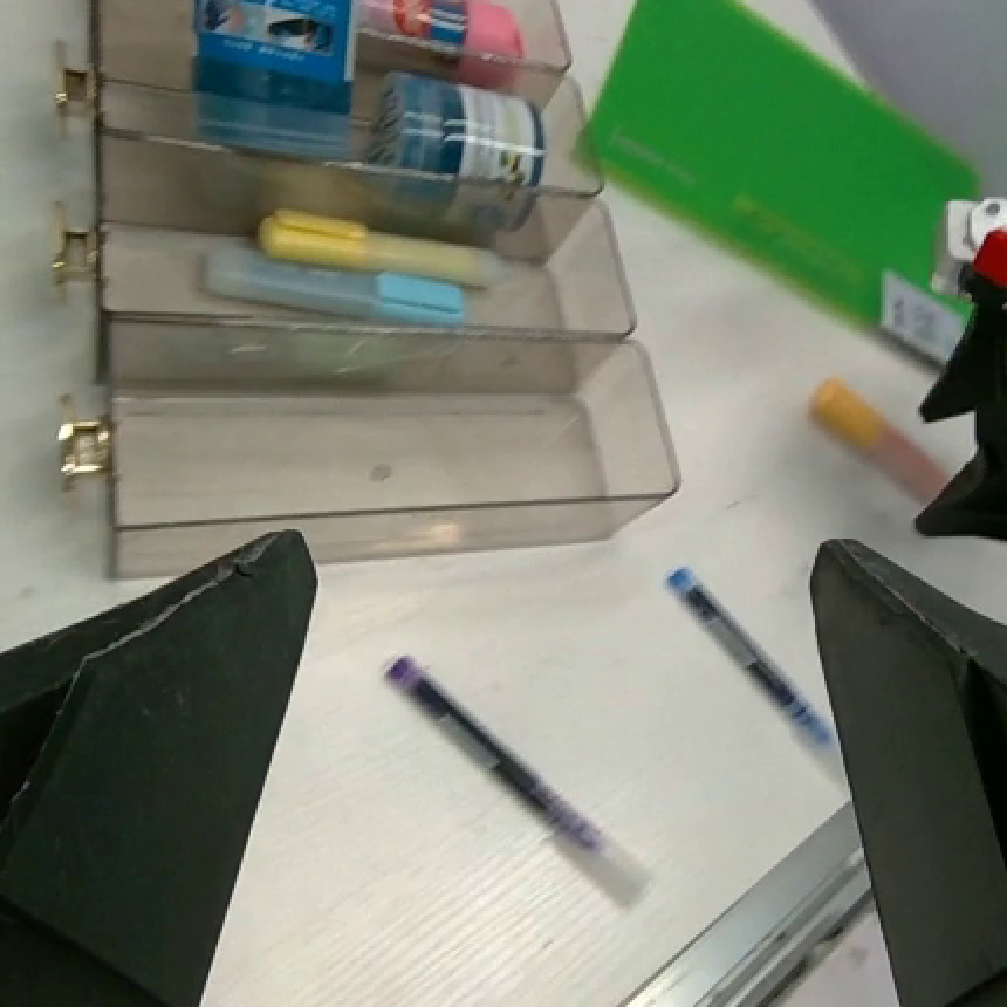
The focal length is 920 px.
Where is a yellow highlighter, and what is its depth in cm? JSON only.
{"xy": [314, 240], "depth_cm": 41.1}
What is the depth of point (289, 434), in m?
0.396
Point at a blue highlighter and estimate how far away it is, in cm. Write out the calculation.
Pixel: (237, 270)
Edge pixels: (204, 265), (465, 313)
Apparent size = sqrt((465 - 204)^2 + (313 - 265)^2) = 265 px
True size ≈ 11.7 cm
Depth = focal length * true size / apparent size = 920 * 11.7 / 265 = 40.6 cm
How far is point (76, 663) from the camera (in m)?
0.091
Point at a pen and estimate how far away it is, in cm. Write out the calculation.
Pixel: (710, 614)
Edge pixels: (673, 572), (831, 748)
Apparent size = sqrt((831 - 673)^2 + (748 - 572)^2) = 237 px
True size ≈ 11.9 cm
Depth = focal length * true size / apparent size = 920 * 11.9 / 237 = 46.2 cm
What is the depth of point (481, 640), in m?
0.399
